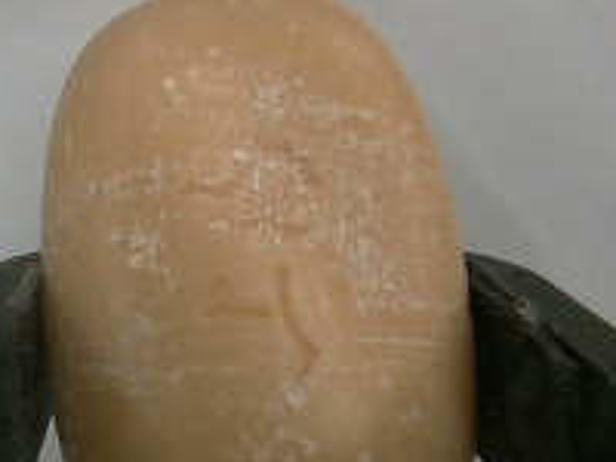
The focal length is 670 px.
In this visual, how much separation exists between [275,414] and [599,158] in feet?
0.436

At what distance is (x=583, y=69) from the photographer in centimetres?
18.3

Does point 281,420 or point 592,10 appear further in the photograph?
point 592,10

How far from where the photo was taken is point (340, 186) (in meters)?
0.078

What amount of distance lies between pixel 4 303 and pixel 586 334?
0.066m

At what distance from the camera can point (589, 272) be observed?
16.5cm

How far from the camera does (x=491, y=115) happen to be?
0.175m

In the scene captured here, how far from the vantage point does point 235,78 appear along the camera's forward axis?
0.260 feet

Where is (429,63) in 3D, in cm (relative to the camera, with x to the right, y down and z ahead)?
(2.9, -4.2, 17.7)

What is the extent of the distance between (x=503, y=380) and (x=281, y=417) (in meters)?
0.031

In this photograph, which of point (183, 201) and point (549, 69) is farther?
point (549, 69)

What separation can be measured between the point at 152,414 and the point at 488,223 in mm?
114

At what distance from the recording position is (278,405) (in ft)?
0.226

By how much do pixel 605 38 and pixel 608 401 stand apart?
0.140 metres

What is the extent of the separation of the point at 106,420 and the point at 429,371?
0.036m

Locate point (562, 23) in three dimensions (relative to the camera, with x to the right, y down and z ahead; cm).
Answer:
(6.3, -5.3, 18.6)

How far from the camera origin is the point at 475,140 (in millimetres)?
172

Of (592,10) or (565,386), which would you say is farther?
(592,10)

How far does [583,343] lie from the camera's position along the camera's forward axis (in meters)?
0.077

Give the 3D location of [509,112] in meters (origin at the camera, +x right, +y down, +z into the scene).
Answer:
(0.048, -0.029, 0.176)

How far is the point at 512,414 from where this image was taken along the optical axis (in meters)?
0.084
